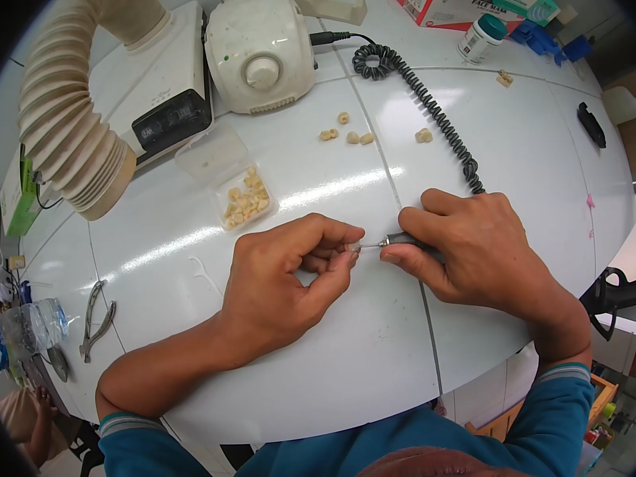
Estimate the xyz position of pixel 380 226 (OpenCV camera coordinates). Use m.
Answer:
(0.060, -0.012, 0.232)

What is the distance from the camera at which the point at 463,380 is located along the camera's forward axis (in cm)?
23.7

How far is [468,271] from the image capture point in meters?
0.160

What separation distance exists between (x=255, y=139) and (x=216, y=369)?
0.221m

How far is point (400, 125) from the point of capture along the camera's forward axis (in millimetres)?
231

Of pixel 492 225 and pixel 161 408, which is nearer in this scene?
pixel 492 225

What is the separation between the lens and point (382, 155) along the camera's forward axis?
232 mm

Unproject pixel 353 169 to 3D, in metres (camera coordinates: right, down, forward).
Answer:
(0.034, -0.067, 0.231)

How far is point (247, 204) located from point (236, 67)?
133 mm

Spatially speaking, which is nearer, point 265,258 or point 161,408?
point 265,258

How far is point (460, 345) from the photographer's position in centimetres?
23.4

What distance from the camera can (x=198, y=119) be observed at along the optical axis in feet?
0.605

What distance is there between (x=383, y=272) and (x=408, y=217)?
64mm

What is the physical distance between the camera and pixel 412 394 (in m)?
0.235

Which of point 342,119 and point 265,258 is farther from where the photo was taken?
point 342,119

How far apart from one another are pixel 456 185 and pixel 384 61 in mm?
161

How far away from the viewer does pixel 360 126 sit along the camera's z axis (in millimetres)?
230

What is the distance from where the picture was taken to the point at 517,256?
148 millimetres

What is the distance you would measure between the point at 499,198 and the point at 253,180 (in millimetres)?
228

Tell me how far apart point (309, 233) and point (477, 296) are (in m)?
0.143

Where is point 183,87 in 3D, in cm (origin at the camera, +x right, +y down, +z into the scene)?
(-12.4, -13.6, 16.4)
